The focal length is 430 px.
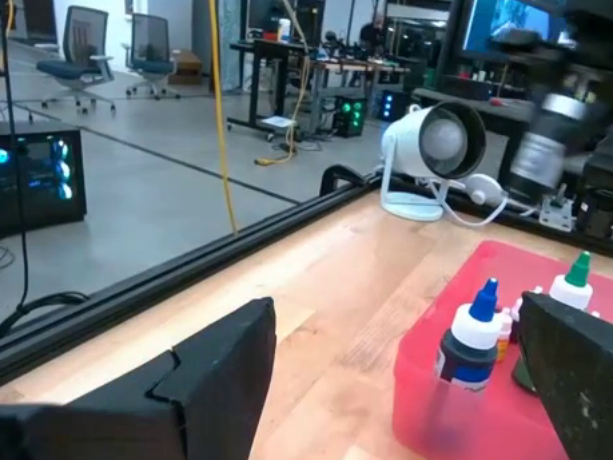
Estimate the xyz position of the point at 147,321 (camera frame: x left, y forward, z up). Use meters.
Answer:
(0.127, 0.365, -0.074)

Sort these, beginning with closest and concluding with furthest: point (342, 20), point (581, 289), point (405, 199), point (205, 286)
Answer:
point (581, 289) → point (205, 286) → point (405, 199) → point (342, 20)

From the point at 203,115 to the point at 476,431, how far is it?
500.8cm

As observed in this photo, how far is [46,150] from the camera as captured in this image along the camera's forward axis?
84.99 inches

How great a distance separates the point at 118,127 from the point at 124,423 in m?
4.463

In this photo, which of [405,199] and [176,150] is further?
[176,150]

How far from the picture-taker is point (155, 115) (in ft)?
15.177

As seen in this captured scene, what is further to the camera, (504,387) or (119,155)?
(119,155)

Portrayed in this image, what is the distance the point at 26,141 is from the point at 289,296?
212.9 centimetres

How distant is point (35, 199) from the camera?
2192 mm

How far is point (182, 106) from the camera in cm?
516.4

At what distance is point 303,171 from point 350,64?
1.094 metres

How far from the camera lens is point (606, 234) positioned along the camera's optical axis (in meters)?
0.628

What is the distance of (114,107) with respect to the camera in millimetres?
4595

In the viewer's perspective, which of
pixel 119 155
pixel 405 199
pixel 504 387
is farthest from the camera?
pixel 119 155

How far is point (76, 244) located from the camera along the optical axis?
6.860 ft

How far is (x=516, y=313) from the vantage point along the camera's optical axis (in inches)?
14.76

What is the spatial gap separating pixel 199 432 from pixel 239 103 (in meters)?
5.225

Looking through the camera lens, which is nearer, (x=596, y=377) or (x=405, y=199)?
(x=596, y=377)

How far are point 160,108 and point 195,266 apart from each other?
4959mm

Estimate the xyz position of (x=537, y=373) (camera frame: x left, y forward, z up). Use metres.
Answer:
(-0.051, 0.090, -0.032)

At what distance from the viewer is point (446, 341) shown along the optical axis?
0.249 m

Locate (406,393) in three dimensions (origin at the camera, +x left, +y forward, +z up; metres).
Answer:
(-0.060, 0.253, -0.098)
